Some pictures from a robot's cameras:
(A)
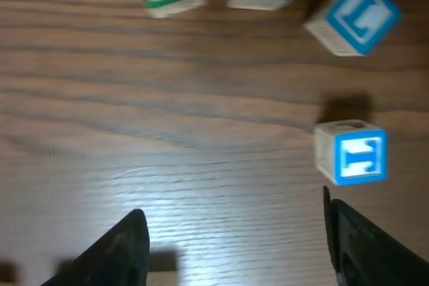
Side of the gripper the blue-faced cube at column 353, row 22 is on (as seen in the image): right
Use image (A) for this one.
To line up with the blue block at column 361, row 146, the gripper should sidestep right.
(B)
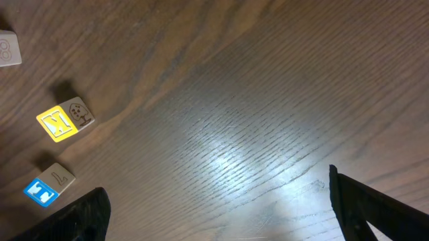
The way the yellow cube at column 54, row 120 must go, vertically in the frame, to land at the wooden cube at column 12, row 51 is up.
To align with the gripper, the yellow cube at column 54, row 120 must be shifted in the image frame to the right.
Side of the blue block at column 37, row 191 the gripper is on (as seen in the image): right
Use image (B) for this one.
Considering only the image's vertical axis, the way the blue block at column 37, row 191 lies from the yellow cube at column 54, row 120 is down.
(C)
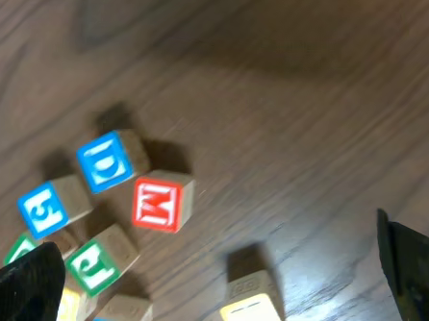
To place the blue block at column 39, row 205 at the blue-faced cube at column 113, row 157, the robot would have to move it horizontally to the right in the image.
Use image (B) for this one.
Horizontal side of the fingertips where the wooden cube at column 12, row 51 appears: left
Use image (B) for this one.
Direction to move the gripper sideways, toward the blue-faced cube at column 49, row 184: left.
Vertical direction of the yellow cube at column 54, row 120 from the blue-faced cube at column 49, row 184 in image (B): up
